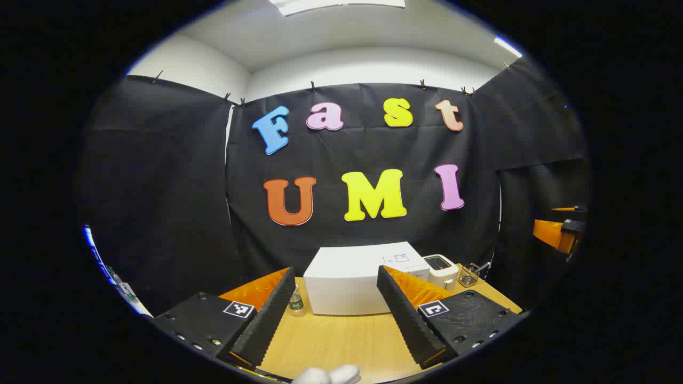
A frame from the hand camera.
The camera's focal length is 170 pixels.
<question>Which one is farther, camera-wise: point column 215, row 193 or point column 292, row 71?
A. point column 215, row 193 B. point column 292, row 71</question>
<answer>B</answer>
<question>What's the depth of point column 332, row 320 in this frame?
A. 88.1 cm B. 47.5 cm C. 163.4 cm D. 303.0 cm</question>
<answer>B</answer>
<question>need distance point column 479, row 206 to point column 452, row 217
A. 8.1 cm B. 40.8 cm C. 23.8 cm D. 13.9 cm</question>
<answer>C</answer>
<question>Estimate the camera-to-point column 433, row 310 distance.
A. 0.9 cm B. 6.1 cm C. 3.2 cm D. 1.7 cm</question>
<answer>B</answer>
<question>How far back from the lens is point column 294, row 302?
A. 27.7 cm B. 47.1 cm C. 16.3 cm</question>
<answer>B</answer>
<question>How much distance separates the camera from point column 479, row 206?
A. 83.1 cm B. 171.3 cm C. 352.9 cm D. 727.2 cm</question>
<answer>A</answer>
